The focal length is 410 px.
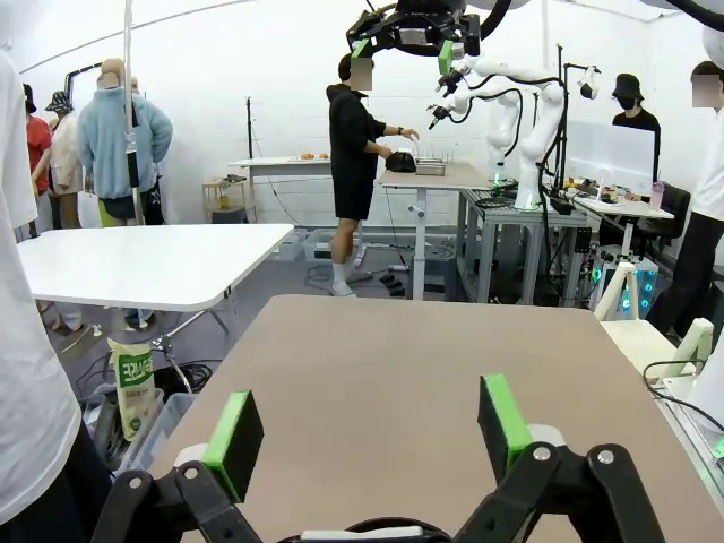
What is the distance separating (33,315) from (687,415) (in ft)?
3.530

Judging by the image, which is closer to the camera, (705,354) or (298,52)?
(705,354)

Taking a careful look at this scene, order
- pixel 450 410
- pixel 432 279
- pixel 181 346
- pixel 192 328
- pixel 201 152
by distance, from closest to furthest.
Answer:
pixel 450 410 → pixel 181 346 → pixel 192 328 → pixel 432 279 → pixel 201 152

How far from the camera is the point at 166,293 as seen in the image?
757 millimetres

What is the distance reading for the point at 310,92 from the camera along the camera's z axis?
140.66 inches

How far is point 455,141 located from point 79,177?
3.300m

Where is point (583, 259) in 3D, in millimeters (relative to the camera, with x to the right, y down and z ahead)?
(1331, -116, 2259)

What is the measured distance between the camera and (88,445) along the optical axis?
55.7 centimetres

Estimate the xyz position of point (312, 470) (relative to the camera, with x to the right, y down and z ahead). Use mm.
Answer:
(-51, 190, 375)

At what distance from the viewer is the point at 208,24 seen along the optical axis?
3.344 metres

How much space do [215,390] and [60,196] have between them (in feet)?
10.345

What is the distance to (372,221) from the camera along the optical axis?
4128 mm

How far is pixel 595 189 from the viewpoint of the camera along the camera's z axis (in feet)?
7.187

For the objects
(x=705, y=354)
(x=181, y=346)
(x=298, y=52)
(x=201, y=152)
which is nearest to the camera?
(x=705, y=354)

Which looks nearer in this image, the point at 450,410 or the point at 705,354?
the point at 450,410

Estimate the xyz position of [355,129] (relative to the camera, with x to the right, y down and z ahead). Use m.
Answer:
(-0.048, -0.816, 2.149)

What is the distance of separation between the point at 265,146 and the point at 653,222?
352.8 centimetres

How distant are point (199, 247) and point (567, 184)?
229.4 centimetres

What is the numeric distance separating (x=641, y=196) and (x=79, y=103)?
18.195 ft

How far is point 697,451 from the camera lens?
47.6cm

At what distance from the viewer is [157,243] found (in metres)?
1.082

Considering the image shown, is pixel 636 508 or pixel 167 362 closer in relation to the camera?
pixel 636 508

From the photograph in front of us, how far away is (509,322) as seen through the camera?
2.140 feet
